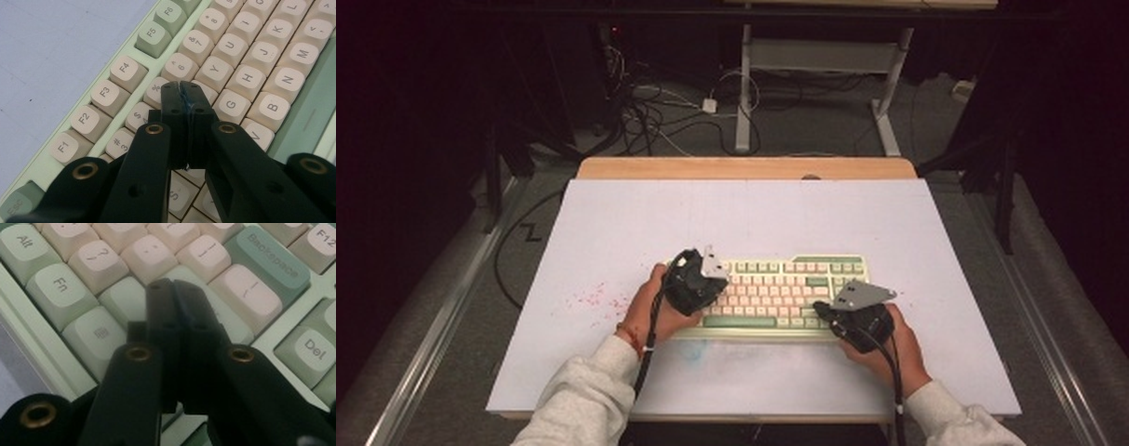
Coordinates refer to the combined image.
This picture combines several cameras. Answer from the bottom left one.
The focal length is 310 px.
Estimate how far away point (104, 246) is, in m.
0.121
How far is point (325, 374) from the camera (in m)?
0.113
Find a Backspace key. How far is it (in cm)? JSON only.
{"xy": [270, 256], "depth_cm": 12.7}
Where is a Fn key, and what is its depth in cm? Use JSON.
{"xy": [60, 287], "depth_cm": 10.9}
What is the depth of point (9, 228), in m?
0.118
